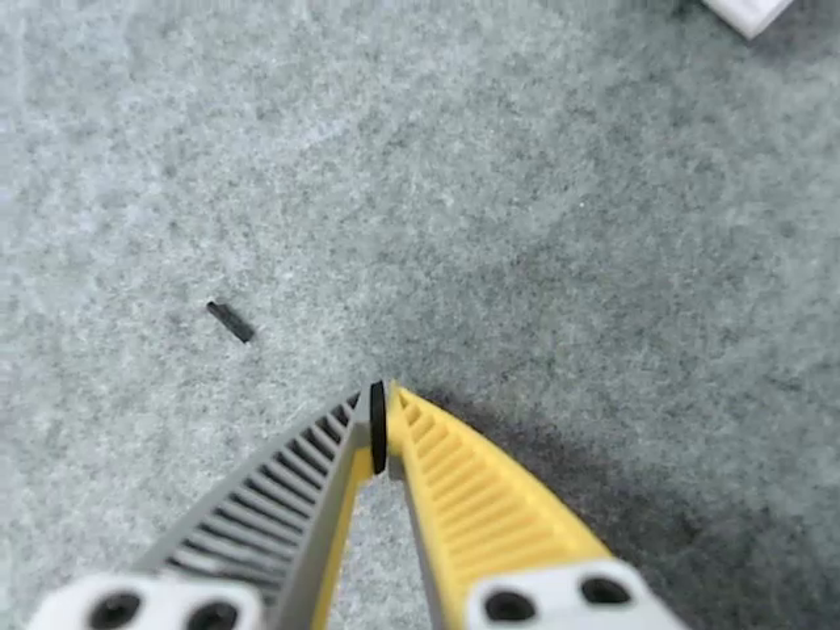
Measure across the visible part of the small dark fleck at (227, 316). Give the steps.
Actual size ≈ 1.4 cm
Opposite edges: (211, 300), (250, 339)
Size in pixels = √((250 - 211)² + (339 - 300)²) = 55 px
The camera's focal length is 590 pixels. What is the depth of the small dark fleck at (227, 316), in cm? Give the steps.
Distance = focal length × actual size / size in pixels = 590 × 1.4 / 55 = 15.0 cm
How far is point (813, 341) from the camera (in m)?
0.122
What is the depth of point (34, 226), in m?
0.154
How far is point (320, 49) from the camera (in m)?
0.144
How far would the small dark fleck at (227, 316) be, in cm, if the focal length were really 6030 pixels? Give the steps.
Distance = focal length × actual size / size in pixels = 6030 × 1.4 / 55 = 153.5 cm
